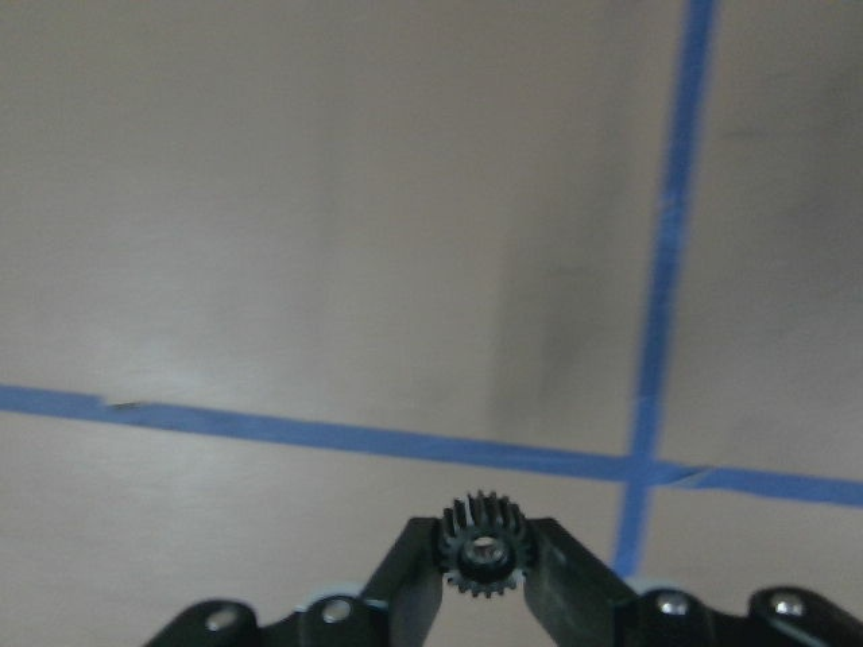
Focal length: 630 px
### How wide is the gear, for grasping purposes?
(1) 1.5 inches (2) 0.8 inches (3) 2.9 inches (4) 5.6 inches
2

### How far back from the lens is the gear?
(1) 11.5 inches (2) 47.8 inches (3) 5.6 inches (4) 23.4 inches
3

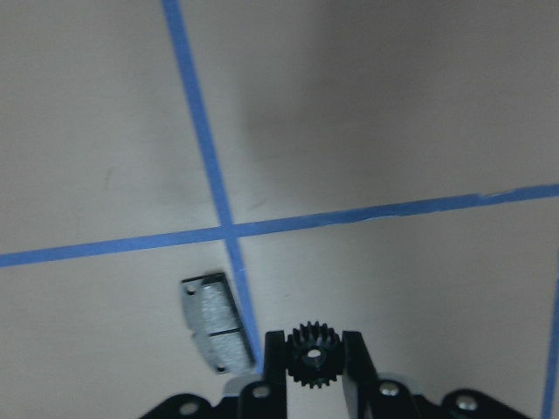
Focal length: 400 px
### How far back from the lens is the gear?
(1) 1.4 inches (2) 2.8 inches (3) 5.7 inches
3

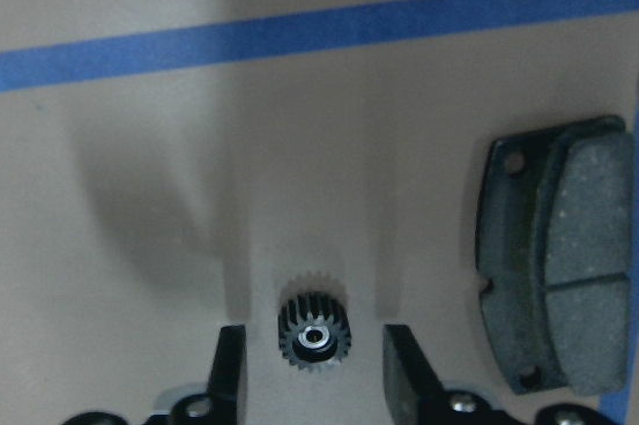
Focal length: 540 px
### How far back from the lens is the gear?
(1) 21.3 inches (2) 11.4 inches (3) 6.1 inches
3

